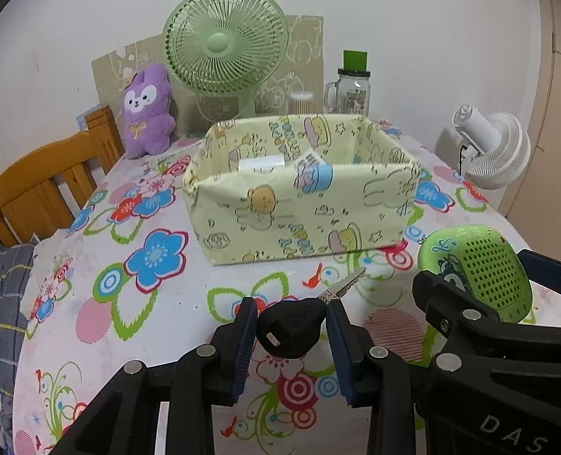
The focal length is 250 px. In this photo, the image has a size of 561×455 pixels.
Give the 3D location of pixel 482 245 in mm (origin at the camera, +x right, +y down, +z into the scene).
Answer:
(126, 9, 116)

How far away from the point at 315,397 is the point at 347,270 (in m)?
0.123

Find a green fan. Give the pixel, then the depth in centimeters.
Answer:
(225, 47), 30.7 centimeters

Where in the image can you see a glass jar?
(353, 89)

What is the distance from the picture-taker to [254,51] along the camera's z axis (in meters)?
0.323

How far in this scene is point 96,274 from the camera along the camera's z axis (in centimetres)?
24.4

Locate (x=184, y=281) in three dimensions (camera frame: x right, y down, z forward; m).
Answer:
(-0.097, 0.054, 0.232)

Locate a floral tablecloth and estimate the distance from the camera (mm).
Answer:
(134, 322), 196 mm

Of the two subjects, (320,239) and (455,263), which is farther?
(320,239)

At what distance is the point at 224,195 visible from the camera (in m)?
0.179

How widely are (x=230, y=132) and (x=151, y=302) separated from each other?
0.724ft

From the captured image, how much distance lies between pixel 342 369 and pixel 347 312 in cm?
13.1

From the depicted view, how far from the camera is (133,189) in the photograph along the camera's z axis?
39.0 centimetres

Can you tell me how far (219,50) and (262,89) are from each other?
268 millimetres

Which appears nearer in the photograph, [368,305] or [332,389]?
[332,389]

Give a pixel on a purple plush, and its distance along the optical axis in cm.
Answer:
(146, 111), 44.7 cm

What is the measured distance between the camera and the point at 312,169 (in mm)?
176

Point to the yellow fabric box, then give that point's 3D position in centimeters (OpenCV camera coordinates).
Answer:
[303,209], at (1.8, -1.4, 19.5)

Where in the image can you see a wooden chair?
[42,189]

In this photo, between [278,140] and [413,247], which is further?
[278,140]

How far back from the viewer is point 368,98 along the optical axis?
0.472m

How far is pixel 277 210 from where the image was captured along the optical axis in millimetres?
191

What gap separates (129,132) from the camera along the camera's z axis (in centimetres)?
46.1
